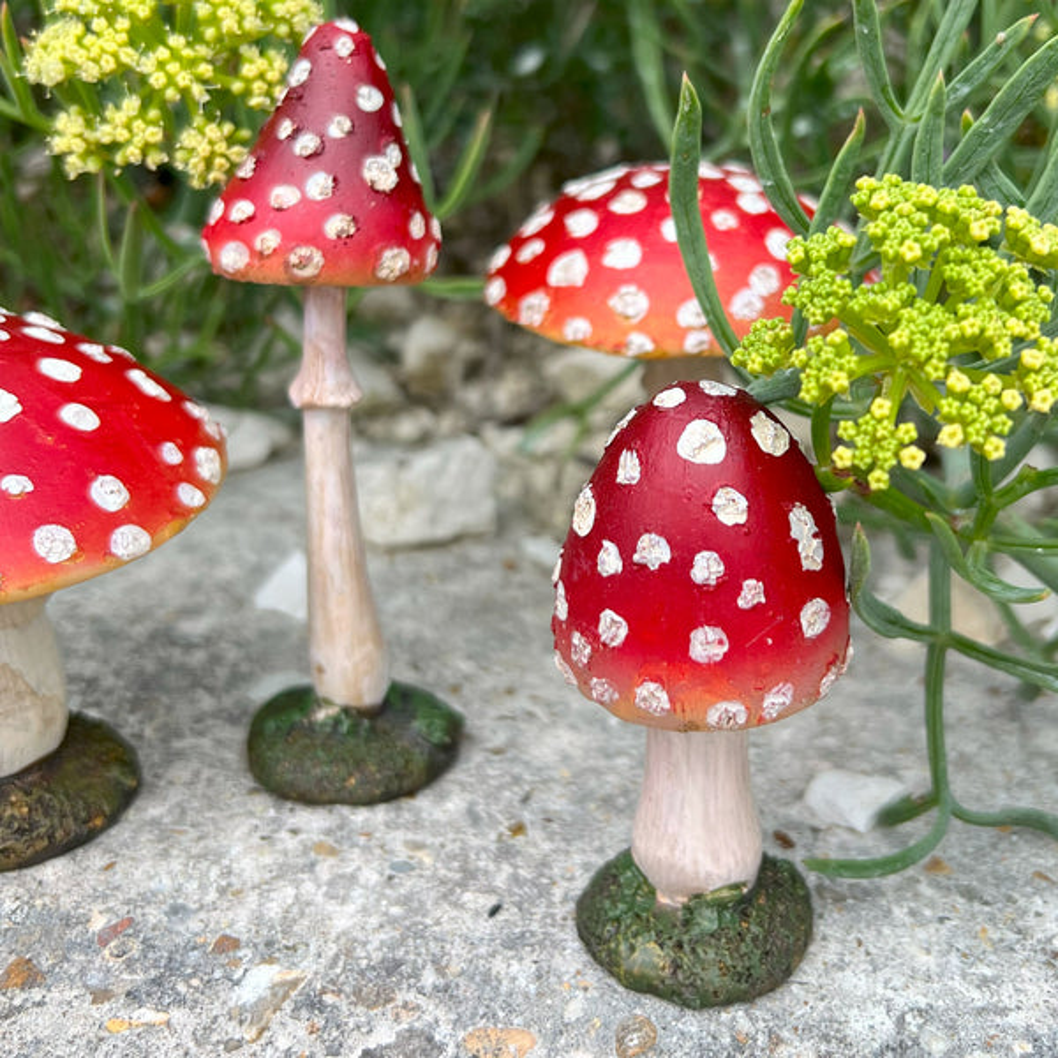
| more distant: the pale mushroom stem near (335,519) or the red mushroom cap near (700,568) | The pale mushroom stem |
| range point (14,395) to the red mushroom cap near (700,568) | 111 mm |
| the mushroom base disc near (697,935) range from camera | 309 mm |
